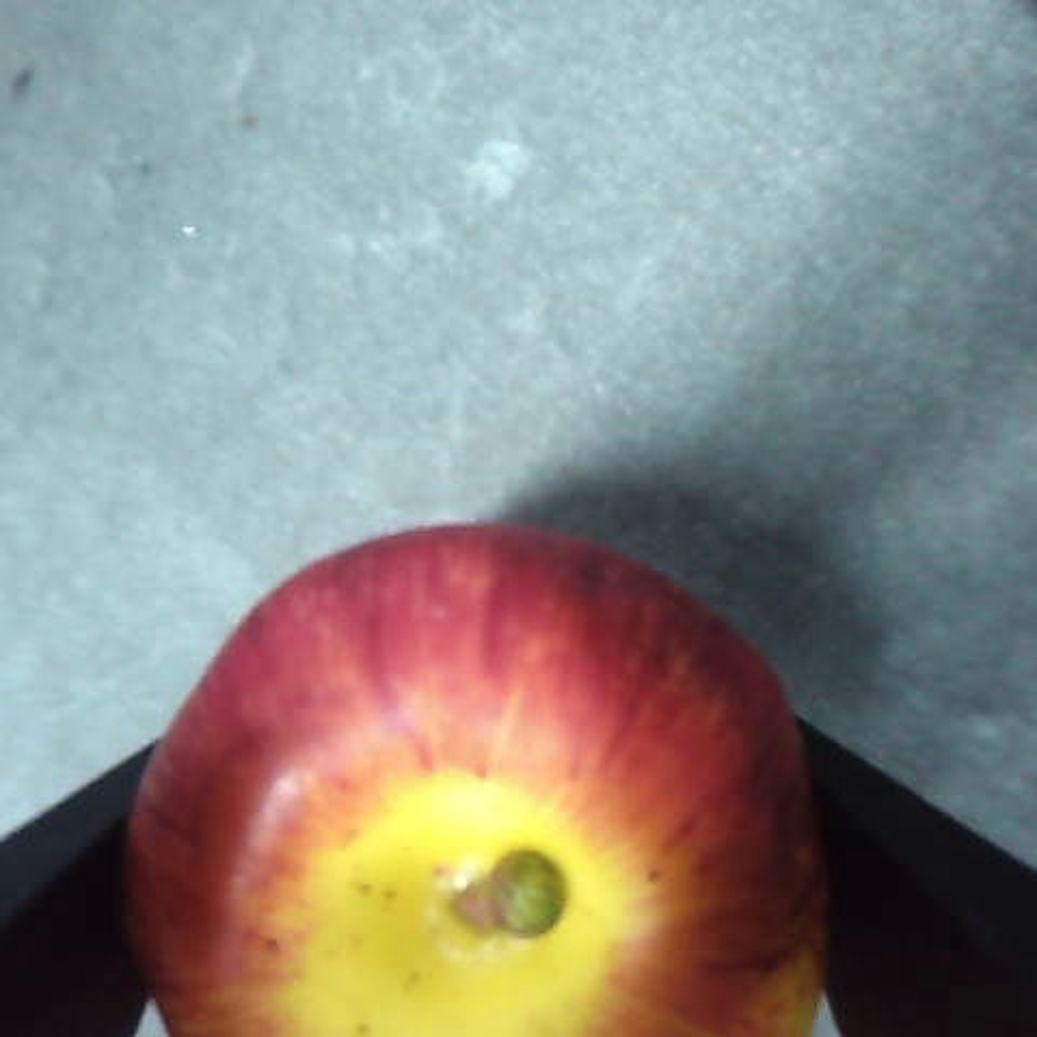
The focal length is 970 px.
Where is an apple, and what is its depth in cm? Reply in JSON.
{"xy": [478, 789], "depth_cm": 7.7}
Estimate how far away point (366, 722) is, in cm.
7.9
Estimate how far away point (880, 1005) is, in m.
0.09
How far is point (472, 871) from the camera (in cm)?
7.8
